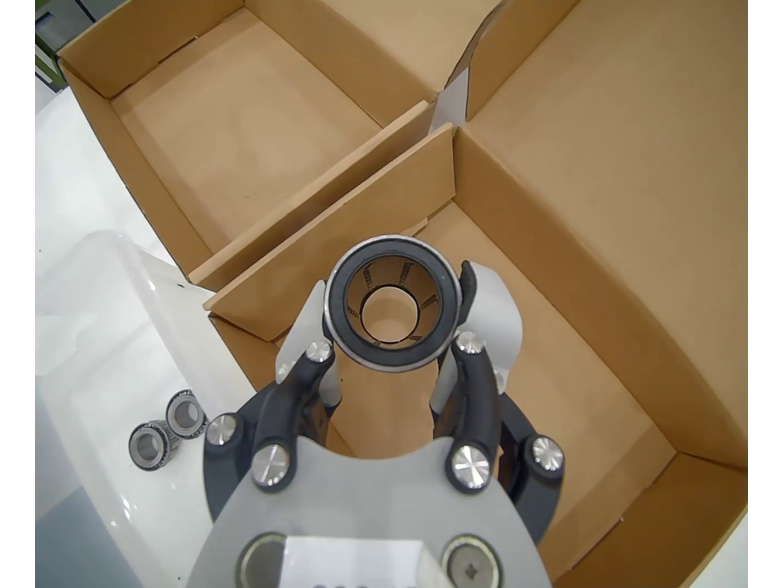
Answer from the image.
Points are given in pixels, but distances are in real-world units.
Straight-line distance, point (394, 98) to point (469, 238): 13.3 centimetres.
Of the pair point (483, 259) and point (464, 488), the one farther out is point (483, 259).
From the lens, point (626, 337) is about 16.8 centimetres away.
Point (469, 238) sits 23.1 centimetres from the camera.
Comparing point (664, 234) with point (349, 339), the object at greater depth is point (664, 234).
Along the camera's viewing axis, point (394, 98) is 21.7 centimetres out.
